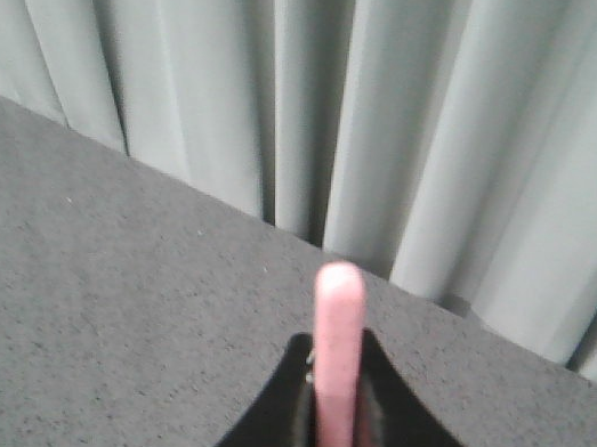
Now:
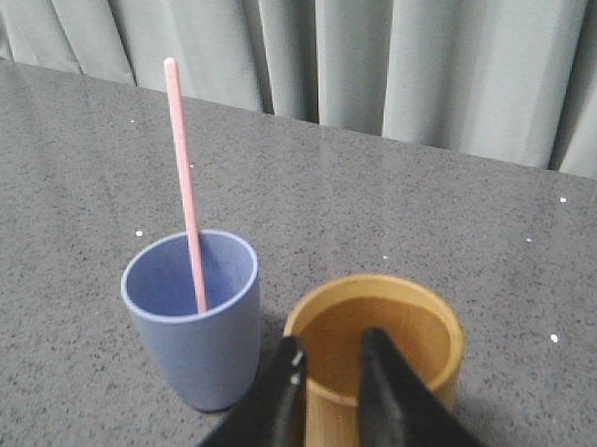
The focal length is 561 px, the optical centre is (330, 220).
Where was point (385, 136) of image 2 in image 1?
[394, 282]
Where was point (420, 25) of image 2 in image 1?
[458, 193]
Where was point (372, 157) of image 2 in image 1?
[377, 315]
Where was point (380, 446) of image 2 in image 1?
on the gripper
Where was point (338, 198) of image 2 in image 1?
hidden
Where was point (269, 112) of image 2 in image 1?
[270, 221]
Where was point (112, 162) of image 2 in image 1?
[81, 273]
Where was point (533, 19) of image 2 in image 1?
[590, 231]
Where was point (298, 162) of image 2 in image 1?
[294, 309]
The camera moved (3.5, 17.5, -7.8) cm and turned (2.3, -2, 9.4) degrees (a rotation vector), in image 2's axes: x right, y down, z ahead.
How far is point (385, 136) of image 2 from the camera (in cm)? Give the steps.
Same point in image 1: (394, 282)
Lens distortion: small
Without the rotation = (394, 282) rotated by (-2.3, 2, -9.4) degrees = (425, 292)
Disparity in y = 292 - 136 = 156 px
Pixels from centre = 292 - 220 = 72 px
Depth = (focal length · move down - pixels from centre · move ahead) / disparity = (561 · 17.5 - 72 · (-7.8)) / 156 = (9817.5 - (-561.6)) / 156 = 10379.1 / 156 = 66.5 cm
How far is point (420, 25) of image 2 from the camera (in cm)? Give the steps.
Same point in image 1: (458, 193)
Lens distortion: small
Without the rotation = (458, 193) rotated by (-2.3, 2, -9.4) degrees = (474, 193)
Disparity in y = 193 - 25 = 168 px
Pixels from centre = 193 - 220 = -27 px
Depth = (focal length · move down - pixels from centre · move ahead) / disparity = (561 · 17.5 - (-27) · (-7.8)) / 168 = (9817.5 - 210.6) / 168 = 9606.9 / 168 = 57.2 cm
